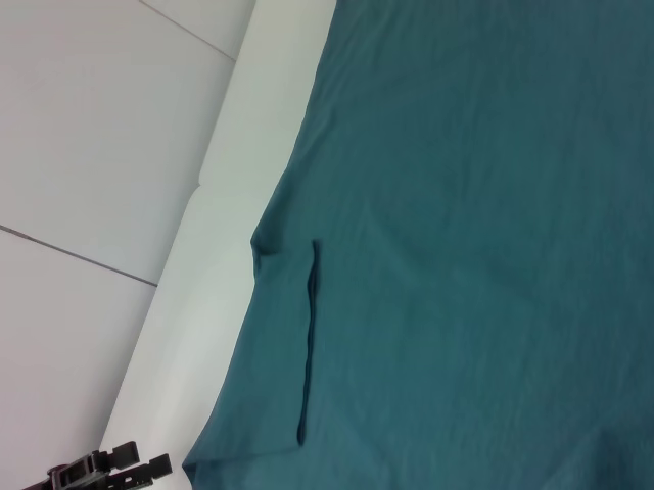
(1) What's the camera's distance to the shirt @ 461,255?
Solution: roughly 41.7 centimeters
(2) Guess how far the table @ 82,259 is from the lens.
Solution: roughly 85.0 centimeters
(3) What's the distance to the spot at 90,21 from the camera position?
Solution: roughly 87.0 centimeters
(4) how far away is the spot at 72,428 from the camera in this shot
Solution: roughly 84.0 centimeters
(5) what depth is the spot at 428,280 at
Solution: roughly 43.3 centimeters
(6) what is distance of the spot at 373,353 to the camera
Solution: roughly 45.1 centimeters
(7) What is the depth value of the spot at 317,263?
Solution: roughly 56.0 centimeters
